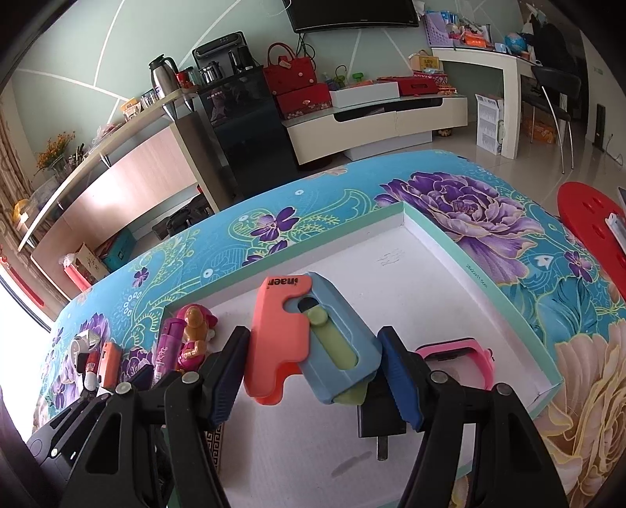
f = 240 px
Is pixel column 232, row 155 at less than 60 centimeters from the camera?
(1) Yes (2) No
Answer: (2) No
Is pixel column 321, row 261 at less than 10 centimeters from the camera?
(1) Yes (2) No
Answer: (2) No
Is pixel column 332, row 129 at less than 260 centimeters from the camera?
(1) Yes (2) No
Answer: (1) Yes
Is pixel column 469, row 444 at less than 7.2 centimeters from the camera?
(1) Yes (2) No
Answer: (2) No
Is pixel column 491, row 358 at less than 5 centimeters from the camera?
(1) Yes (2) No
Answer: (2) No
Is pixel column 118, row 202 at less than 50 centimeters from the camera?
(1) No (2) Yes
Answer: (1) No
